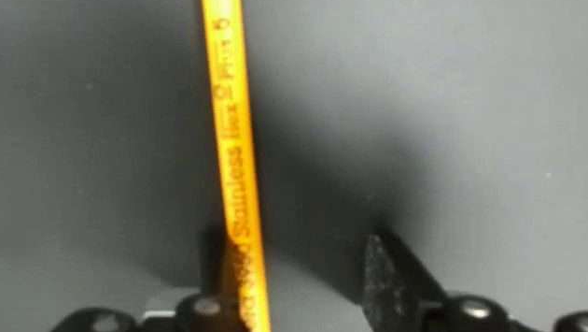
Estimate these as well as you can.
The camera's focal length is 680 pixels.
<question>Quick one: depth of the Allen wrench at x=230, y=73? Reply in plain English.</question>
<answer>It's 15.2 centimeters away.</answer>
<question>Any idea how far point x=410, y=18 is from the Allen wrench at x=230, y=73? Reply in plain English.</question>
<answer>Approximately 4.2 centimeters.</answer>
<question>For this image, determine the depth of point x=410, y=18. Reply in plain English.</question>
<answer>16.0 centimeters from the camera.</answer>
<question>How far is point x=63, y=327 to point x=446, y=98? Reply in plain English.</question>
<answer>Roughly 10.2 centimeters.</answer>
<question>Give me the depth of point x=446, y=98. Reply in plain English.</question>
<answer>16.7 centimeters, roughly.</answer>
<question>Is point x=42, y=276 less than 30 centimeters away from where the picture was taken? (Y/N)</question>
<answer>Y</answer>
